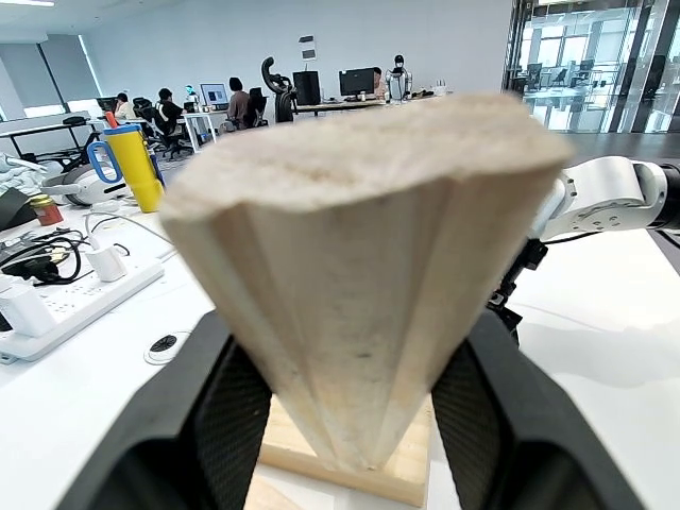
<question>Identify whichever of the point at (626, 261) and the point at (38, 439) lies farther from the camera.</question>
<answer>the point at (626, 261)</answer>
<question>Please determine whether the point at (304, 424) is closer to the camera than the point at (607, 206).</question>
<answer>yep</answer>
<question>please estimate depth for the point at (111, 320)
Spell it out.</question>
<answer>forty-four centimetres</answer>
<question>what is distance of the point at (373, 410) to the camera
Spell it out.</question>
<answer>eight centimetres</answer>
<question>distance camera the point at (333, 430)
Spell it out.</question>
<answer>nine centimetres</answer>
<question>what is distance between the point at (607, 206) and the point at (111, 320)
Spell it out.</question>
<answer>fifty-nine centimetres</answer>
